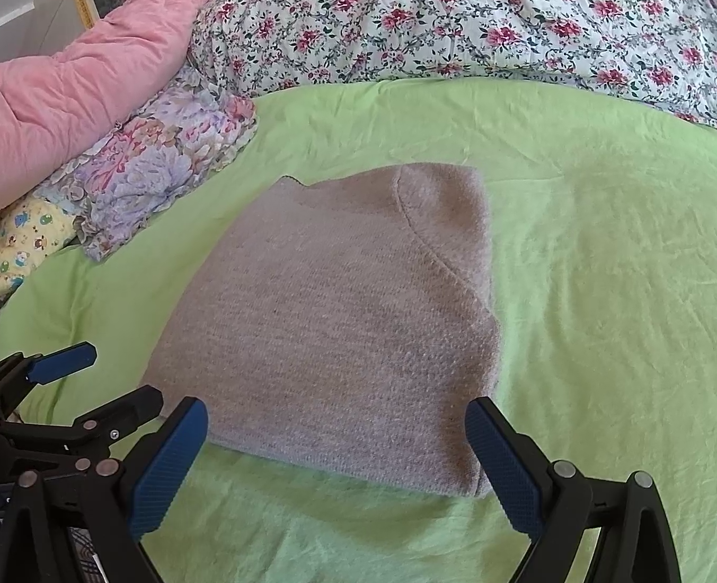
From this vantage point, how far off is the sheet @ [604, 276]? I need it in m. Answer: 0.219 metres.
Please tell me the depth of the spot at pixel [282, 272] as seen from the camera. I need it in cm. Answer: 20.4 centimetres.
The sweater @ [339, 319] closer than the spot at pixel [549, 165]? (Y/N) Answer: Y.
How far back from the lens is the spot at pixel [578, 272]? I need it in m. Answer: 0.234 metres.
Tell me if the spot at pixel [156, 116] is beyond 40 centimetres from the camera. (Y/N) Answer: Y.
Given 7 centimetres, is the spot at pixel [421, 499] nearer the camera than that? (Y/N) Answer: N.
